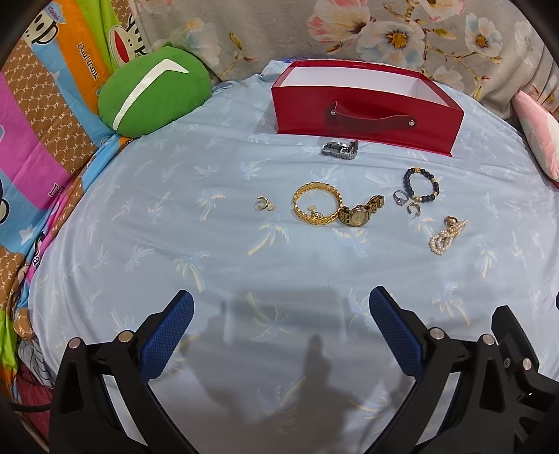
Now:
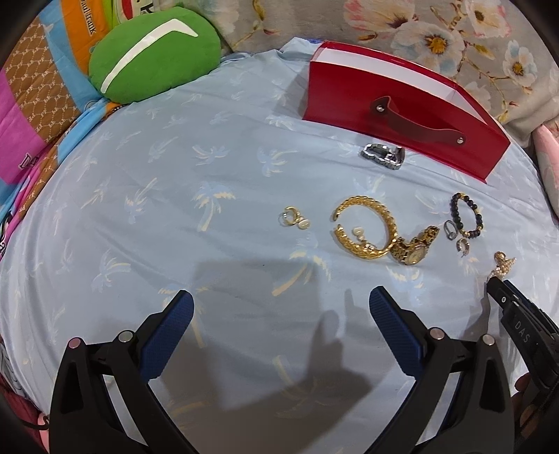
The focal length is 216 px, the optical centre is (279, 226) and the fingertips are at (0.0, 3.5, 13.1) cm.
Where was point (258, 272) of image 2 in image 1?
[239, 241]
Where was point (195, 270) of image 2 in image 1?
[198, 245]
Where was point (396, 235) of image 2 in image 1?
[341, 205]
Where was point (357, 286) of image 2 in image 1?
[308, 243]
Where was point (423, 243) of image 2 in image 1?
[365, 208]
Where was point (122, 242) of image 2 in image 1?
[147, 237]
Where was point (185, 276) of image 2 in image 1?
[191, 250]
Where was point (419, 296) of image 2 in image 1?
[364, 249]
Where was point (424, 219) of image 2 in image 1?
[372, 192]
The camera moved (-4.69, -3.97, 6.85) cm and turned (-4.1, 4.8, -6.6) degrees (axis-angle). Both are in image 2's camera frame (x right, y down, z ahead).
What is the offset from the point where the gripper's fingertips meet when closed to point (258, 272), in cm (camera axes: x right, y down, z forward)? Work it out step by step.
Same point in image 1: (239, 241)
Lens distortion: small
Corrected for the turn = (239, 241) rotated by (4.1, -4.8, 6.6) degrees = (219, 220)
Shift in y = 220 - 272 = -52 px
Pixels from centre = 220 - 226 = -6 px
Depth = (focal length * move down - pixels from centre * move ahead) / shift = (216 * (-3.97) - (-6) * 6.85) / (-52) = (-857.52 - (-41.1)) / (-52) = -816.42 / (-52) = 15.7 cm
Right of the camera = (x - centre x) * depth / focal length = (258 - 279) * 15.7 / 216 = -1.5 cm
Down from the camera = (y - centre y) * depth / focal length = (272 - 226) * 15.7 / 216 = 3.3 cm
From the fingertips = (right, down, depth) - fingertips = (-1.5, 3.3, 15.7) - (0.0, 3.5, 13.1) = (-1.5, -0.2, 2.6) cm
If I closed now, would that point be between the fingertips? no
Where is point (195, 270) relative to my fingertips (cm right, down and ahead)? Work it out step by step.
Same point in image 1: (198, 245)
Lens distortion: small
Corrected for the turn = (198, 245) rotated by (4.1, -4.8, 6.6) degrees = (176, 219)
Shift in y = 219 - 270 = -51 px
Pixels from centre = 219 - 226 = -7 px
Depth = (focal length * move down - pixels from centre * move ahead) / shift = (216 * (-3.97) - (-7) * 6.85) / (-51) = (-857.52 - (-47.95)) / (-51) = -809.57 / (-51) = 15.9 cm
Right of the camera ~ -6.6 cm
Down from the camera ~ 3.4 cm
From the fingertips = (right, down, depth) - fingertips = (-6.6, 3.4, 15.9) - (0.0, 3.5, 13.1) = (-6.6, -0.1, 2.8) cm
If I closed now, would that point be between the fingertips? no
